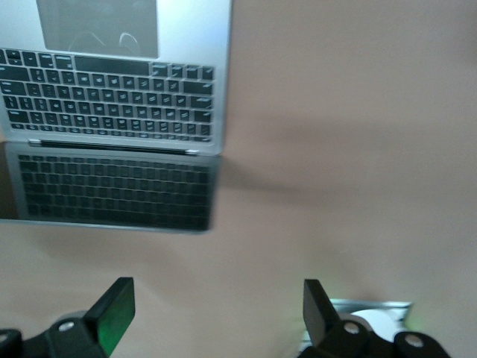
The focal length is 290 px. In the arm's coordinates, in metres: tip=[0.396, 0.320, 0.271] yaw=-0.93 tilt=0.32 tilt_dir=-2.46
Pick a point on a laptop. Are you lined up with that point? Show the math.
Laptop: at (128, 74)
Where the gripper would land: (227, 140)
Error right in the picture ≈ -0.124 m
Error up in the picture ≈ 0.094 m
Picture right, in the arm's axes = (cos(yaw), sin(yaw)) = (cos(-0.93), sin(-0.93)) = (0.598, -0.802)
Picture up, in the arm's axes = (-sin(yaw), cos(yaw)) = (0.802, 0.598)
Move = error right × picture right + error up × picture up = -0.124 × (0.598, -0.802) + 0.094 × (0.802, 0.598) = (0.001, 0.156) m
New position = tip + move = (0.396, 0.320) + (0.001, 0.156) = (0.397, 0.476) m
Length of the move = √(0.001² + 0.156²) = 0.156 m
Lined up (within 0.02 m)? 0.156 ≥ 0.02, so no
